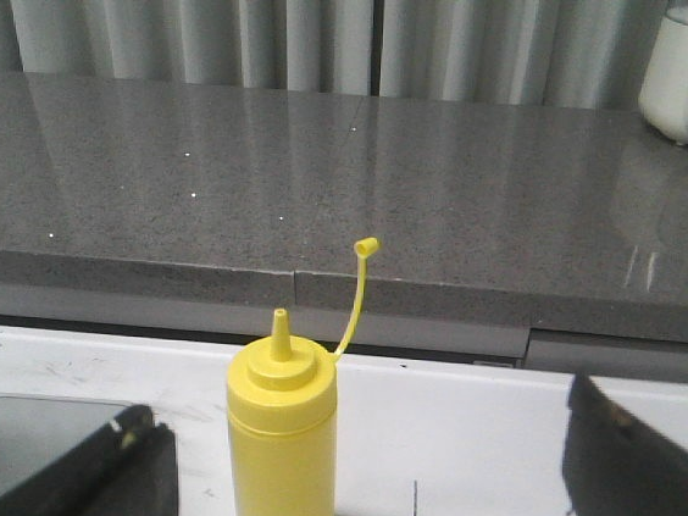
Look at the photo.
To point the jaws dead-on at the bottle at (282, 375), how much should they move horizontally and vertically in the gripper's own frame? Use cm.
4.1 to the left, 8.5 down
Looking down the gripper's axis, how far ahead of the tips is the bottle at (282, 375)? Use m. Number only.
0.175
